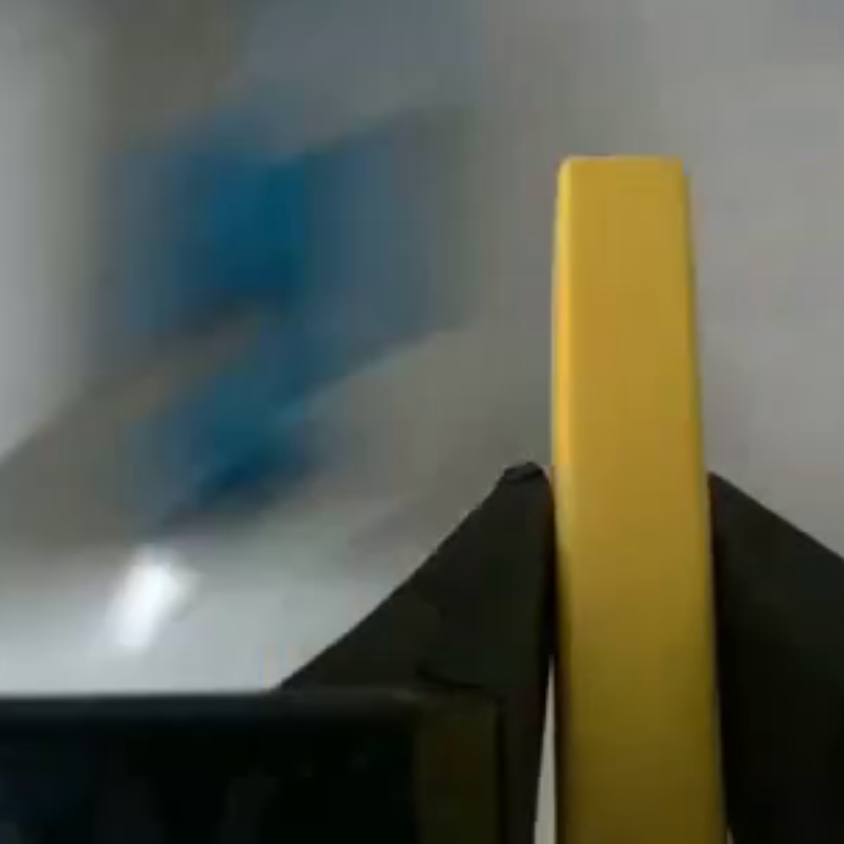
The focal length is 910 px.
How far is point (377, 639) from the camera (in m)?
0.065
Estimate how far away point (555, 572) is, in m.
0.083
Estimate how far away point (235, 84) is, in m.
0.291
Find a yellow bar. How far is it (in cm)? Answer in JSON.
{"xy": [642, 792], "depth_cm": 7.4}
